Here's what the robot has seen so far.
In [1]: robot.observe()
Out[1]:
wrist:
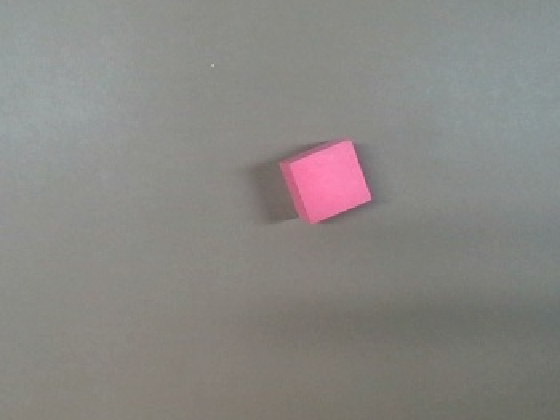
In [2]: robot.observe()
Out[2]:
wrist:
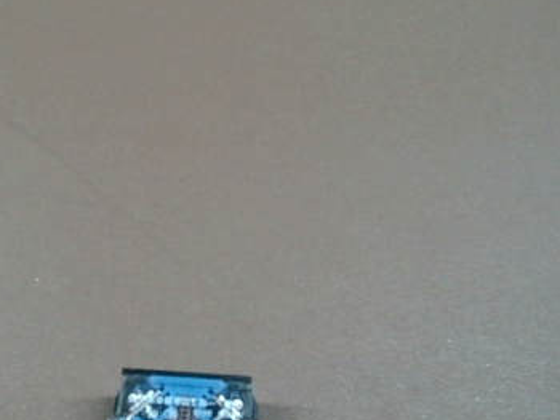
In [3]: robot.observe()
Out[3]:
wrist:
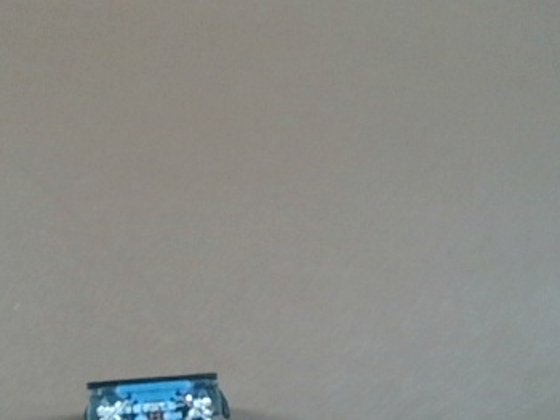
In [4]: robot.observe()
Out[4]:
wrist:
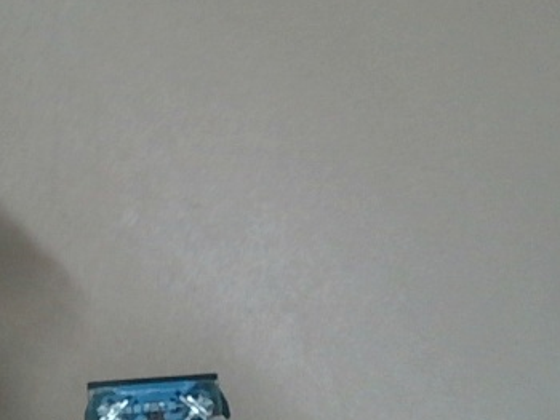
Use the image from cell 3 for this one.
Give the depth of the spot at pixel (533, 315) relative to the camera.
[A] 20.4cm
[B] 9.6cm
[A] 20.4cm
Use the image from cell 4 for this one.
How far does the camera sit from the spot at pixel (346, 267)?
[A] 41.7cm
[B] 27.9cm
[B] 27.9cm
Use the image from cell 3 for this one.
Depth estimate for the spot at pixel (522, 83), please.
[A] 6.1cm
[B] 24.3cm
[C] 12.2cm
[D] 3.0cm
[B] 24.3cm
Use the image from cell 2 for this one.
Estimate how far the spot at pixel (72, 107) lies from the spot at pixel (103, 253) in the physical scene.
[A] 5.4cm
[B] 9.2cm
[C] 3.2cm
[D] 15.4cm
[A] 5.4cm
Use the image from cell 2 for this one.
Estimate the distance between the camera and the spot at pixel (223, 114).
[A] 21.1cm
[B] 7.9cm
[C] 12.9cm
[A] 21.1cm
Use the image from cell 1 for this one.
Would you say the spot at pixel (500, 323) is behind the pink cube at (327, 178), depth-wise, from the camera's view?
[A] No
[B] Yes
[B] Yes
